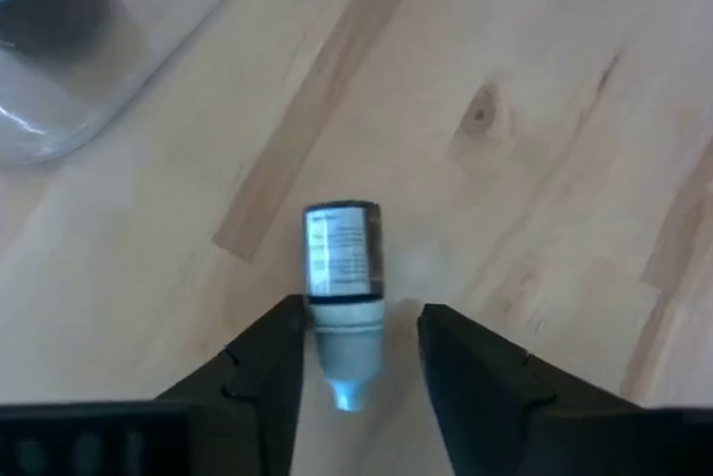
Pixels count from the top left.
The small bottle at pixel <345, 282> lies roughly 0.017 metres from the fingertips.
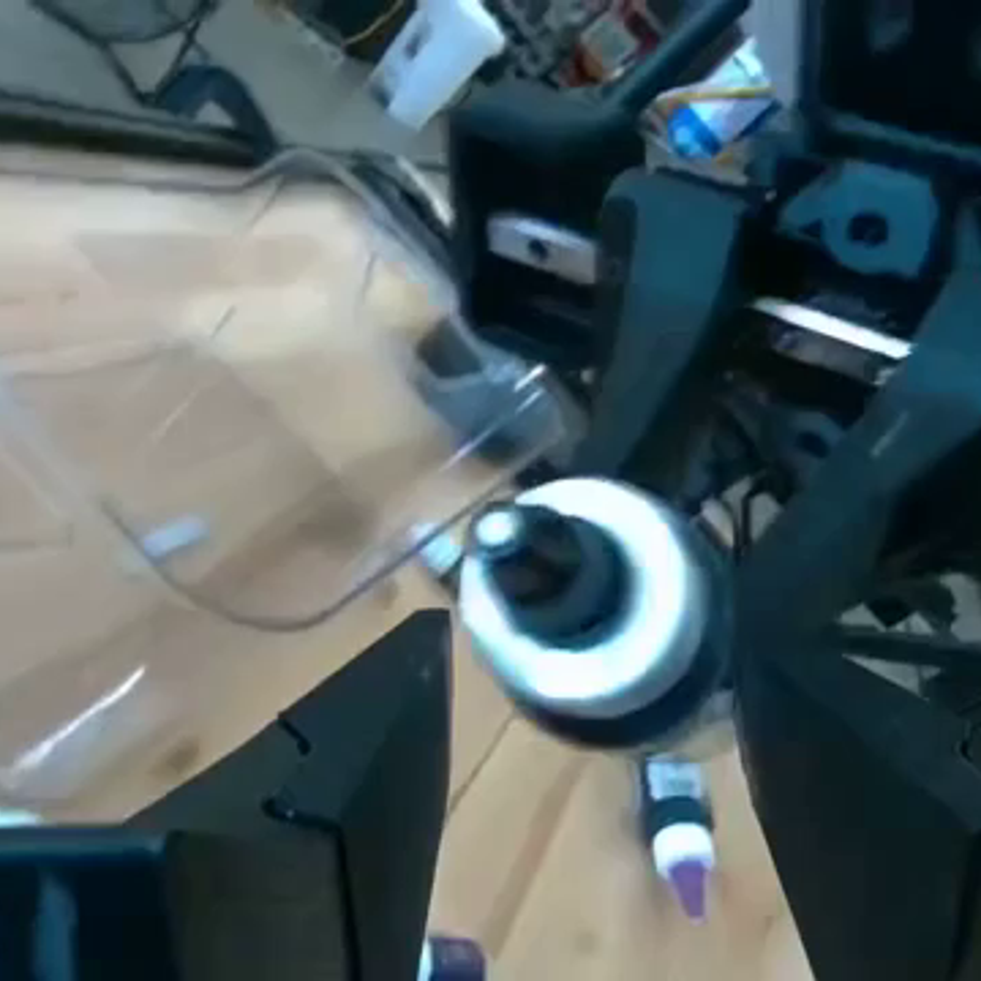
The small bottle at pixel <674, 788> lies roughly 0.351 metres from the fingertips.
